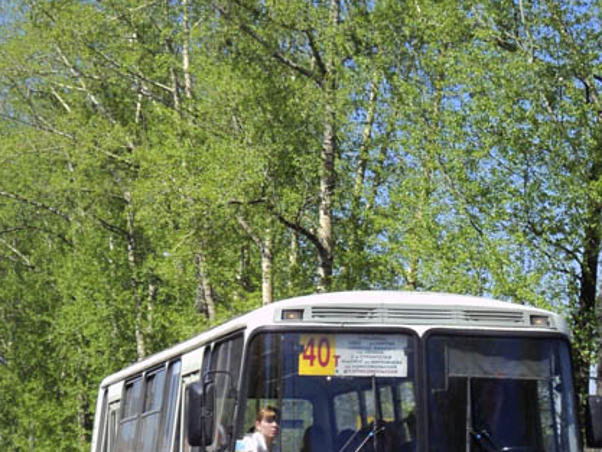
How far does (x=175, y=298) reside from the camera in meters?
50.5

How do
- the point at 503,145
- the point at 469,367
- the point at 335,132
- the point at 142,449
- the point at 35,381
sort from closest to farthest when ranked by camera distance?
the point at 469,367, the point at 142,449, the point at 503,145, the point at 335,132, the point at 35,381

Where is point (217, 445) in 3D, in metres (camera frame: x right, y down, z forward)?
(-0.64, 1.67, 13.20)

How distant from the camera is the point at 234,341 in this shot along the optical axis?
44.5 feet

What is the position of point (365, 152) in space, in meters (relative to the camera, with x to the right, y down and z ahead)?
(1.50, -1.69, 40.08)

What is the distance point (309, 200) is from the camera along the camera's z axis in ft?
132

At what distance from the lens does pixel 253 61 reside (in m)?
41.2

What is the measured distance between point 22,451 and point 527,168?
43.6m

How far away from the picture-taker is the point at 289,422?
41.6ft

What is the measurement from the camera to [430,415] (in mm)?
12716

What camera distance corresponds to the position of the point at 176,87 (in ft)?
157

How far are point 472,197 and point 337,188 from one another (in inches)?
299

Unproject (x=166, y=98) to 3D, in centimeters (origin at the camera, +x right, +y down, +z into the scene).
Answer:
(-385, -365, 5103)

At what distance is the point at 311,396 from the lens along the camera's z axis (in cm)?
1273

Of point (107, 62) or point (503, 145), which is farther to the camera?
point (107, 62)

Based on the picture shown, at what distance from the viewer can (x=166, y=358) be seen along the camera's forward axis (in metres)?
16.5

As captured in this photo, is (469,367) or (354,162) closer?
(469,367)

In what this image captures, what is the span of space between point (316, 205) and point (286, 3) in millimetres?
5437

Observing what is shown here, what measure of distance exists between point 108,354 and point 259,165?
657 inches

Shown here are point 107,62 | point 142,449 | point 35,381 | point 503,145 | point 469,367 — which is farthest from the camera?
point 35,381

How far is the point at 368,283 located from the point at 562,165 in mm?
8064

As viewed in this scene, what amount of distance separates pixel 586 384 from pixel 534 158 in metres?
5.78

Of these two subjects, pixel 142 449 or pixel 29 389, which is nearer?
pixel 142 449
